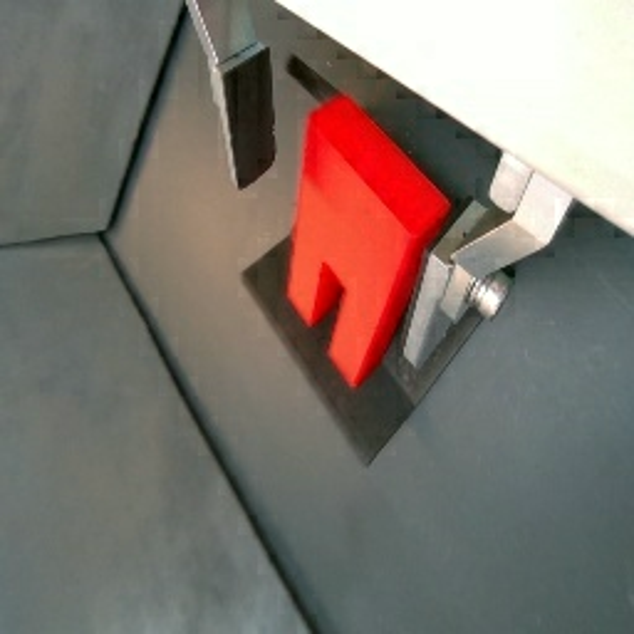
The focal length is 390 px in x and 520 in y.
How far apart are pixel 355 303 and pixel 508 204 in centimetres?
10.2

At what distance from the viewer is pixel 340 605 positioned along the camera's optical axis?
273 mm

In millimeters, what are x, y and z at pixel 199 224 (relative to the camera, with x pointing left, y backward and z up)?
(92, -320, 58)

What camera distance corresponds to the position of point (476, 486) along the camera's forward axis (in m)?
0.219

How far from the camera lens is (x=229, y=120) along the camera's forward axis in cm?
14.3

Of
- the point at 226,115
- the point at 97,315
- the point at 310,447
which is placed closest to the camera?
the point at 226,115

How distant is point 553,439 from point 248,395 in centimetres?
20.4

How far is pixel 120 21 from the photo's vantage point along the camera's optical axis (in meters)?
0.307

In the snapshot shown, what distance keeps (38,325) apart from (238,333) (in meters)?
0.202

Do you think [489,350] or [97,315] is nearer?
[489,350]

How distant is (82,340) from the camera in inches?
13.77

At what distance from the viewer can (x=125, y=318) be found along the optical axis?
0.359 metres

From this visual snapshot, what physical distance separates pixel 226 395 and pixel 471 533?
19.3 centimetres

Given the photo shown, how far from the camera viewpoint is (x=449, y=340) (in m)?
0.215

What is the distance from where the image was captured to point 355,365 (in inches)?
8.41

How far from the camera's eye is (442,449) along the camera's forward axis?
8.98 inches

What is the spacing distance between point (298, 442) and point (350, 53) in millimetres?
200

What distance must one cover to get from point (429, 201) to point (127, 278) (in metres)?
0.319

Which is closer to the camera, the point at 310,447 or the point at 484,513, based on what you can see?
the point at 484,513

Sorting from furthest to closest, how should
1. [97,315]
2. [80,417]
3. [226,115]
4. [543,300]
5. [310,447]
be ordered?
[97,315] > [80,417] > [310,447] > [543,300] > [226,115]

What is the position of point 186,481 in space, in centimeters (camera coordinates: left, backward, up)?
(9.9, -30.9, -9.9)

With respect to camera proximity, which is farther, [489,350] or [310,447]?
[310,447]

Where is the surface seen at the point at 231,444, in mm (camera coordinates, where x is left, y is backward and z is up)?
(64, -318, -79)
